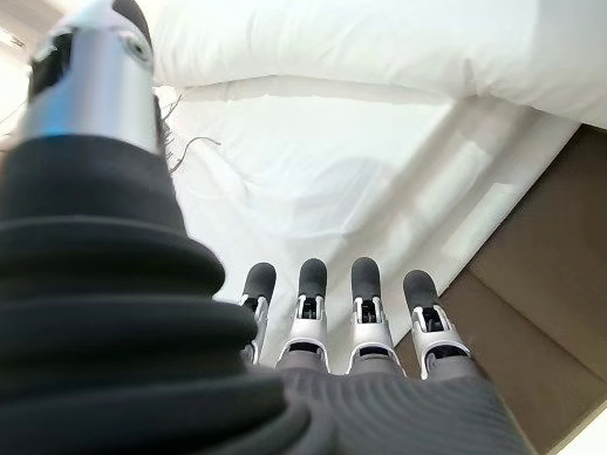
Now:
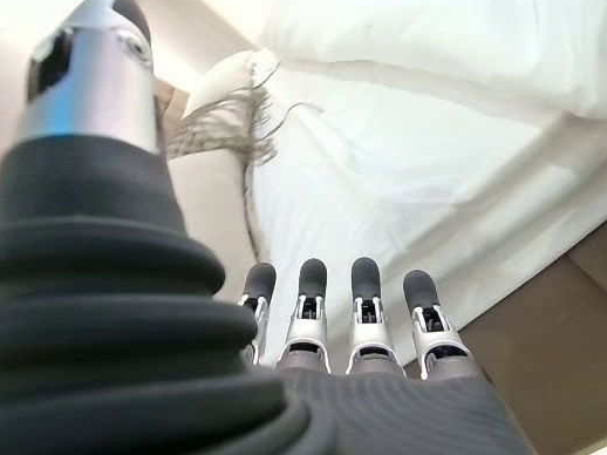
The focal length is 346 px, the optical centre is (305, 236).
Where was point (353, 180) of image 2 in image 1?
[248, 215]
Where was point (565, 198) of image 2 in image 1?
[452, 213]
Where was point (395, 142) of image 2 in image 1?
[285, 171]
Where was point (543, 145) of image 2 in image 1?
[419, 163]
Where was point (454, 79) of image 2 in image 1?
[332, 102]
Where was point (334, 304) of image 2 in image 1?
hidden
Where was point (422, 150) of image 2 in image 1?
[310, 178]
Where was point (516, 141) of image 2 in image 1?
[393, 161]
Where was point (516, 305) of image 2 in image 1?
hidden
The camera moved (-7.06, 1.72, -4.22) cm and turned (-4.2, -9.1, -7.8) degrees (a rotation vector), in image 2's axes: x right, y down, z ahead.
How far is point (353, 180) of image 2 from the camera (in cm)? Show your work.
Same point in image 1: (248, 215)
Lens distortion: small
With the camera's turn undone = (248, 215) rotated by (4.2, 9.1, 7.8) degrees = (308, 186)
Disparity in x = 308 - 353 = -45 px
Pixels from centre = 308 - 305 = 3 px
Depth = (focal length * move right - pixels from centre * move ahead) / disparity = (346 * (-7.06) - 3 * (-4.22)) / (-45) = (-2442.76 - (-12.66)) / (-45) = -2430.1 / (-45) = 54.0 cm
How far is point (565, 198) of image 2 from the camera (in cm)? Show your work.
Same point in image 1: (452, 213)
Lens distortion: small
With the camera's turn undone = (452, 213) rotated by (4.2, 9.1, 7.8) degrees = (527, 210)
Disparity in x = 527 - 565 = -38 px
Pixels from centre = 527 - 305 = 222 px
Depth = (focal length * move right - pixels from centre * move ahead) / disparity = (346 * (-7.06) - 222 * (-4.22)) / (-38) = (-2442.76 - (-936.84)) / (-38) = -1505.92 / (-38) = 39.6 cm
